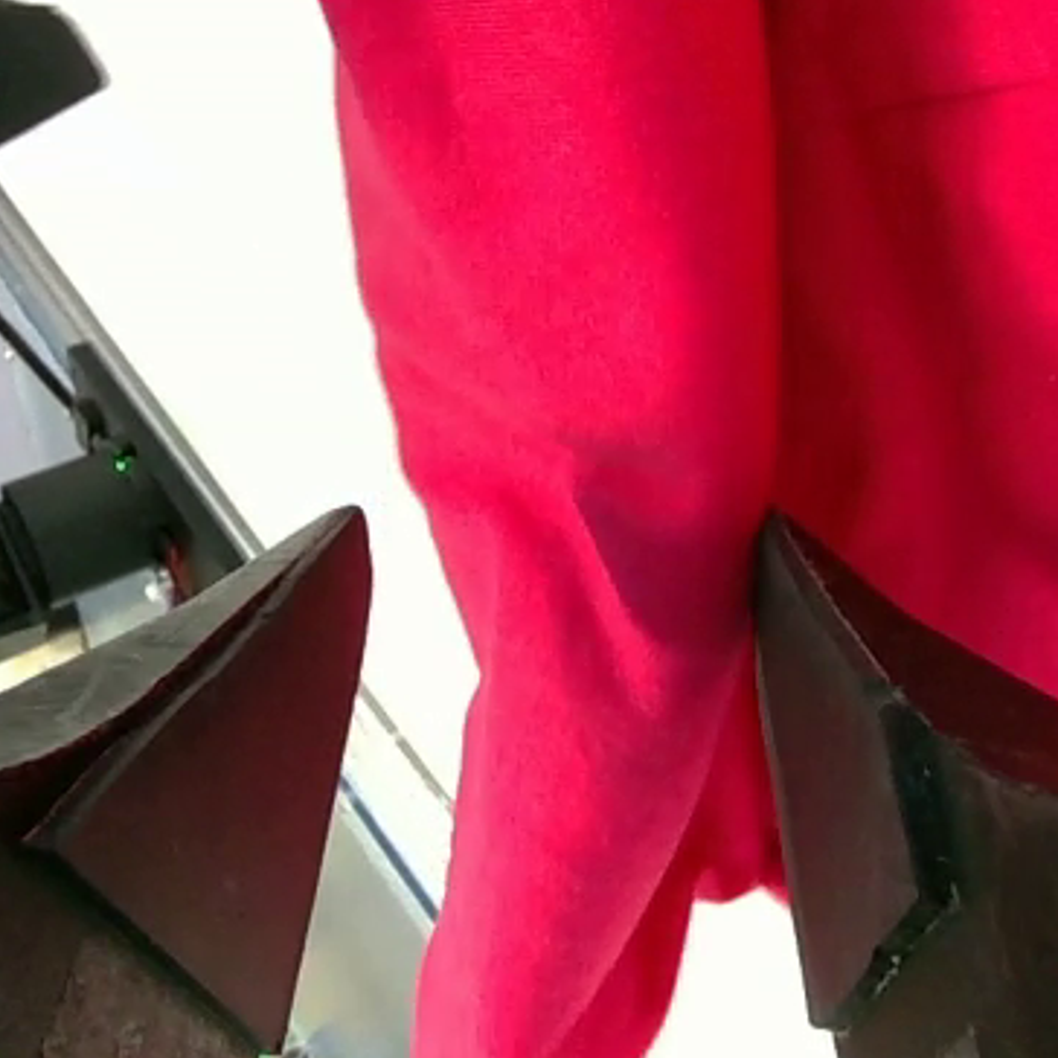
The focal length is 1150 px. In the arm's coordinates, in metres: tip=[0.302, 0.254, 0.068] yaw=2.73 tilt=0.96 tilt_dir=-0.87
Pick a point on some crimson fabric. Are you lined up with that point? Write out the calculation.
Crimson fabric: at (931, 129)
Going straight down, the gripper lands at: (572, 527)
Error right in the image ≈ 0.016 m
Error up in the image ≈ 0.050 m
Image right, in the arm's axes = (cos(yaw), sin(yaw)) = (cos(2.73), sin(2.73)) = (-0.916, 0.400)
Image up, in the arm's axes = (-sin(yaw), cos(yaw)) = (-0.400, -0.916)
Move = error right * image right + error up * image up = 0.016 * (-0.916, 0.400) + 0.050 * (-0.400, -0.916) = (-0.035, -0.039) m
Target = tip + move = (0.302, 0.254) + (-0.035, -0.039) = (0.267, 0.215) m
Length of the move = sqrt((-0.035)^2 + (-0.039)^2) = 0.052 m
Lined up (within 0.02 m)? 0.052 >= 0.02, so no
